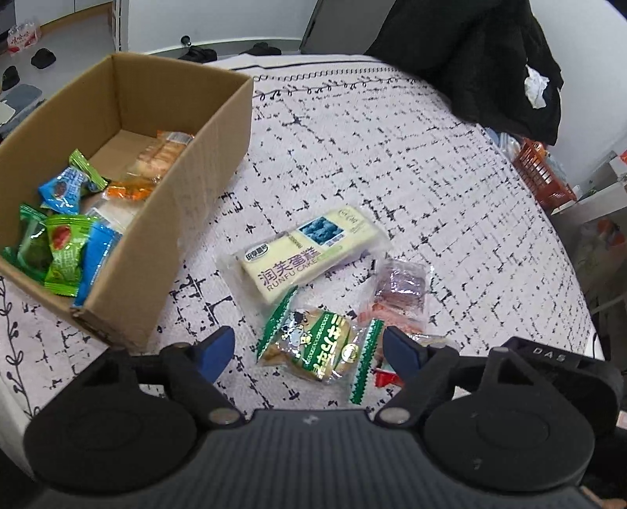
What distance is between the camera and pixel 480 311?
25.4 centimetres

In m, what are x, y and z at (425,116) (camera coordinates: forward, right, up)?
(0.381, 0.177, 0.220)

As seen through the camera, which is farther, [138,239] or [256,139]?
[256,139]

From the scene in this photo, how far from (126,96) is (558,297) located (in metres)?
0.59

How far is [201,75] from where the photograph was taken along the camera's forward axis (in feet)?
0.59

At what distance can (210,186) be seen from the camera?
18.1 cm

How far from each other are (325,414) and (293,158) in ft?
0.83

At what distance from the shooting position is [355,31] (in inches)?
38.07

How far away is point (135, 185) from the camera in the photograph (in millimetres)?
170

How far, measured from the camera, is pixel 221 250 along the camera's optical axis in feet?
0.71

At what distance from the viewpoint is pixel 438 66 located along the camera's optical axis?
397 millimetres

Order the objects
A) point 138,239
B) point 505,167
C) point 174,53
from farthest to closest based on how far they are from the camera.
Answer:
point 174,53, point 505,167, point 138,239

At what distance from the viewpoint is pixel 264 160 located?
0.872ft

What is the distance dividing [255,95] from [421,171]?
219 mm

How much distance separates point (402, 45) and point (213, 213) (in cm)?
45.9

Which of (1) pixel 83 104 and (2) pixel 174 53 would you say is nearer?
(1) pixel 83 104

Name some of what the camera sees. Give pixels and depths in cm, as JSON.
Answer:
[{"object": "black coat", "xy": [482, 59], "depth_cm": 34.4}, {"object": "orange basket", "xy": [543, 176], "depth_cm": 39.4}, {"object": "green-edged bread packet", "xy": [318, 347], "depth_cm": 18.0}, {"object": "cream cake packet", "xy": [310, 251], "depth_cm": 20.6}, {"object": "cardboard box", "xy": [188, 204], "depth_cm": 15.4}, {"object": "patterned tablecloth", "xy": [392, 165], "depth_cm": 31.2}]

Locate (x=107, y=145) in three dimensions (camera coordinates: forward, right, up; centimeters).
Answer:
(21.9, -19.8, 11.3)
